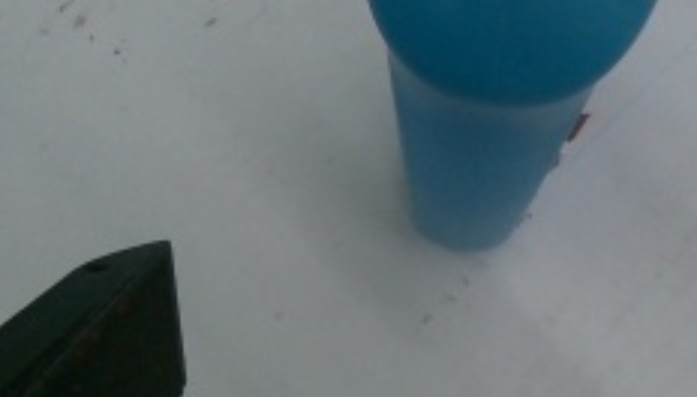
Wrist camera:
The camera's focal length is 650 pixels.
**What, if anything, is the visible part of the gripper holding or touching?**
Nothing that can be seen.

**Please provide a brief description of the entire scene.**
A blue, bottle-like container with a wide, darker blue top stands on a pale surface marked with small dark specks. A dark, angular part, apparently a gripper finger, extends into view from the lower left corner. The picture is somewhat dim and blurry.

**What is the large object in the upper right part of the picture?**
A blue bottle or similar container.

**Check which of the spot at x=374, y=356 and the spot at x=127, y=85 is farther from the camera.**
the spot at x=127, y=85

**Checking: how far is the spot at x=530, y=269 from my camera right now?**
24.7 centimeters

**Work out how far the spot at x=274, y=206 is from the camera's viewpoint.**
26.6 centimeters

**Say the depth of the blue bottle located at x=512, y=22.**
9.6 centimeters

